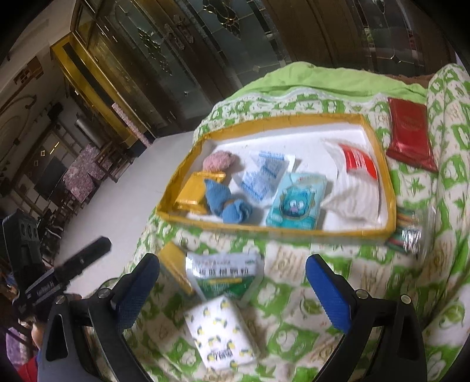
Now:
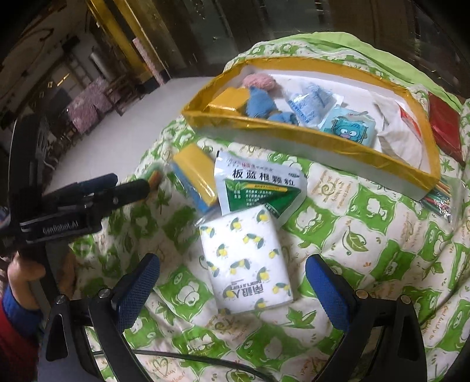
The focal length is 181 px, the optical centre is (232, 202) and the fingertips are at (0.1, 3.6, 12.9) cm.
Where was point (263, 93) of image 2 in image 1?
[216, 184]
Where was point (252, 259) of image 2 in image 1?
[221, 335]
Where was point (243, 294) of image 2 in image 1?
[219, 358]
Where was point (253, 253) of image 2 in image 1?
[221, 331]
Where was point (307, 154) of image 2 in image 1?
[261, 237]
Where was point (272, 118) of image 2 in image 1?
[226, 211]
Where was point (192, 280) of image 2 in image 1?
[189, 347]
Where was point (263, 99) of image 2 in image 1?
[217, 191]
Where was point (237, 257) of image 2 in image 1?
[211, 334]
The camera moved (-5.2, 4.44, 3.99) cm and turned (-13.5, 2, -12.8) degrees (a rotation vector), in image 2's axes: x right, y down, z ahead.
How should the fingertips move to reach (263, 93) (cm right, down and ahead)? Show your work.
Same point in image 1: (216, 184)
Lens distortion: too large to triangulate
Depth: about 17.6 cm
Right of the camera: about 3.5 cm
Down from the camera: about -12.5 cm
Offset = (right, down, depth) - fingertips = (3.5, -12.5, 17.6) - (0.1, 3.6, 12.9) = (3.4, -16.1, 4.7) cm
Would the fingertips close on that exact spot? no
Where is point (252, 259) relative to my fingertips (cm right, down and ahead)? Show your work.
Same point in image 1: (221, 335)
Lens distortion: too large to triangulate
Depth: about 11.8 cm
Right of the camera: about 1.3 cm
Down from the camera: about 3.9 cm
Offset = (right, down, depth) - fingertips = (1.3, 3.9, 11.8) - (0.1, 3.6, 12.9) = (1.2, 0.3, -1.1) cm
Would the fingertips close on that exact spot? yes
